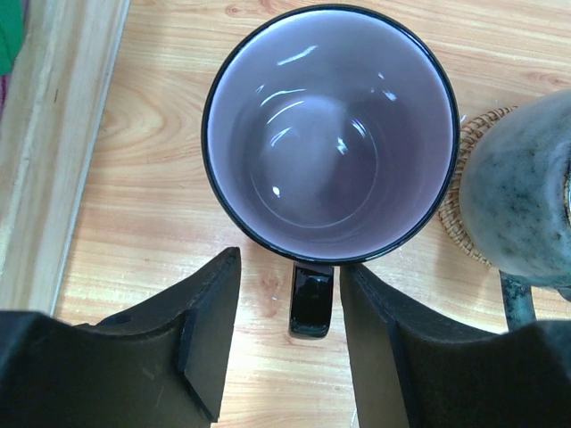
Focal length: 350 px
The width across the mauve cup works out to 87mm.
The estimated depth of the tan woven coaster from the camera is 209mm.
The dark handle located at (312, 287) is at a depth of 129mm.
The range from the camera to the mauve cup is 178mm.
